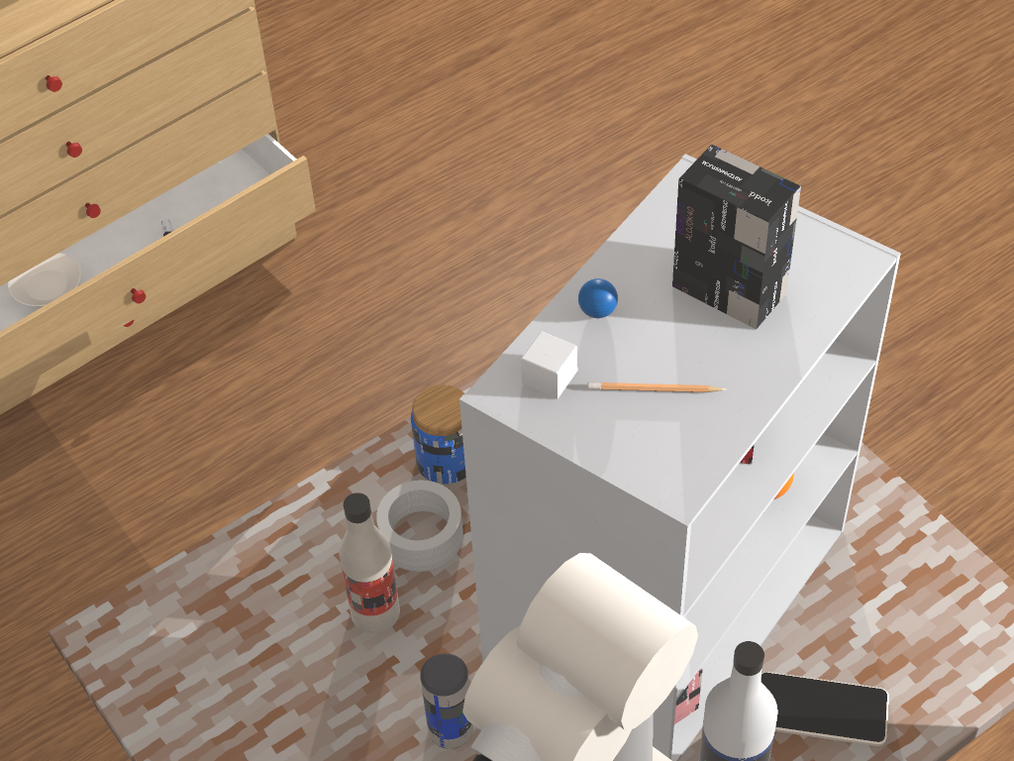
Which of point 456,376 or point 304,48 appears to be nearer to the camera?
point 456,376

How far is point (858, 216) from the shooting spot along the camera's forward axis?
3746 millimetres

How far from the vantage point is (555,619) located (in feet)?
5.064

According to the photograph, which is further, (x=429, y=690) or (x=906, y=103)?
(x=906, y=103)

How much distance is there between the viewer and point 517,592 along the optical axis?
75.75 inches

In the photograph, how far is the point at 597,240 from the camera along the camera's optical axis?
12.233 feet

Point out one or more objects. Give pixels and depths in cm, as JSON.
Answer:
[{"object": "cube", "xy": [549, 365], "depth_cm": 168.6}, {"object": "bottle", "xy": [367, 569], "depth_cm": 203.3}]

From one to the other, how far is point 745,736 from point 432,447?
1.922 feet

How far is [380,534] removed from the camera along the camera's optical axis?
2.036 metres

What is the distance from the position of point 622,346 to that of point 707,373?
8.9cm

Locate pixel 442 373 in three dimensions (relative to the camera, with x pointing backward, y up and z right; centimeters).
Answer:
(-351.8, 1.5, -12.9)

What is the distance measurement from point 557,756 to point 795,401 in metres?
0.546

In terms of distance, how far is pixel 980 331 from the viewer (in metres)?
3.538

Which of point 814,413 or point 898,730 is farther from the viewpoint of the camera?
point 898,730

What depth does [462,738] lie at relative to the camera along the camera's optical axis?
202.8 cm

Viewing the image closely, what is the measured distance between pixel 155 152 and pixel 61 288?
35.5cm

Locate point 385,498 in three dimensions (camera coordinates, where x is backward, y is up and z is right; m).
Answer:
(-2.206, -0.148, -0.151)

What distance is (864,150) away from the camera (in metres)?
3.870
